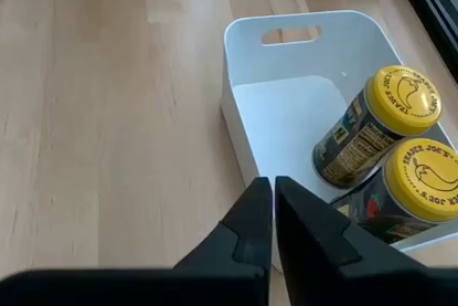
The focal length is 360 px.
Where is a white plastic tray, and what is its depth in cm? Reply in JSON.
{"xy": [294, 82], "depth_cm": 35.7}
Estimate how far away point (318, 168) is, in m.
0.31
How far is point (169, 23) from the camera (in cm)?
37.9
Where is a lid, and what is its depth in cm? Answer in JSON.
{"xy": [428, 176], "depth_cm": 19.8}
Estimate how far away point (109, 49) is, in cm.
35.0
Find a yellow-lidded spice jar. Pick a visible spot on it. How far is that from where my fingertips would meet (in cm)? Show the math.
Where the fingertips would meet: at (268, 196), depth ≈ 10.9 cm
Yellow-lidded spice jar: at (392, 113), depth ≈ 21.8 cm
Forward = object depth − fingertip depth = 21.8 − 10.9 = 10.9 cm
Right of the fingertips ≈ 8.6 cm
Down from the fingertips ≈ -3.2 cm
Total distance = √(forward² + right² + down²) = √(10.9² + 8.6² + (-3.2)²) = 14.2 cm
